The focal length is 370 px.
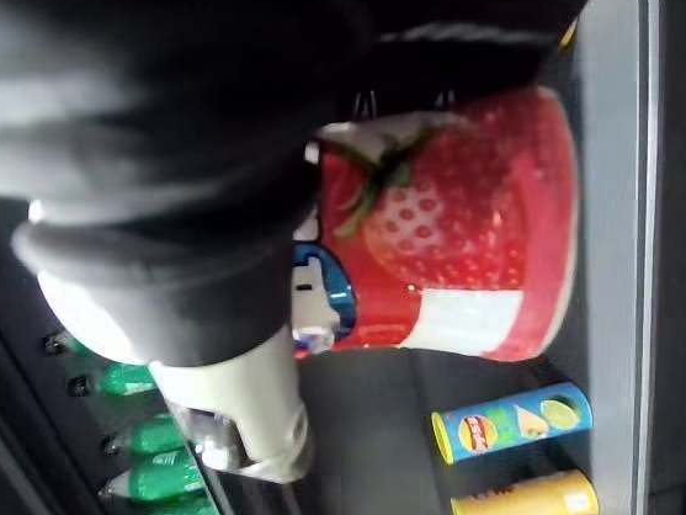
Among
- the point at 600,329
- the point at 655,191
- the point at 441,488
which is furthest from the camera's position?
the point at 441,488

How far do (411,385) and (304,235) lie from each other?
668 mm

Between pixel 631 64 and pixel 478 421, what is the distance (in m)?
0.431

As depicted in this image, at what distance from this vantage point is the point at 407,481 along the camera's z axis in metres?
0.706

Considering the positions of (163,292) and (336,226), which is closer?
(163,292)

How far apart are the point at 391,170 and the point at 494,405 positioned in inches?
20.88

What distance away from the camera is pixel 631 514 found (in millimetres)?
456

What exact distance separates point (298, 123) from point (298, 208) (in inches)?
0.55

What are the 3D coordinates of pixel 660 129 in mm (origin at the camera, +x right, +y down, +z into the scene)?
(267, -107, 325)

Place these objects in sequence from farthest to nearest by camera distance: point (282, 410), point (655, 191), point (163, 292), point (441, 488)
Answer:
point (441, 488) > point (655, 191) > point (282, 410) > point (163, 292)

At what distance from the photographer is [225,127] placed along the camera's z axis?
0.052m

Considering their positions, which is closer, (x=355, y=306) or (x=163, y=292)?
(x=163, y=292)

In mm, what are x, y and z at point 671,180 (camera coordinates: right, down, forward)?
(284, -66, 332)

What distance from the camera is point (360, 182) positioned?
88 mm

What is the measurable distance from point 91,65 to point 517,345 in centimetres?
10.9

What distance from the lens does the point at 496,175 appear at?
0.277 ft

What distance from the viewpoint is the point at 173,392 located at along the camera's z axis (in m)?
0.077

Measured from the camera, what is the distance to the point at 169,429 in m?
0.549

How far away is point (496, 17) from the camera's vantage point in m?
0.087

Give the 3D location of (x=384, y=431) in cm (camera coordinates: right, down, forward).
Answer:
(8.0, 33.2, 69.9)

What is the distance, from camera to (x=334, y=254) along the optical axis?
89 millimetres

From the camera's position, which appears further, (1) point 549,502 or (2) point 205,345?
(1) point 549,502
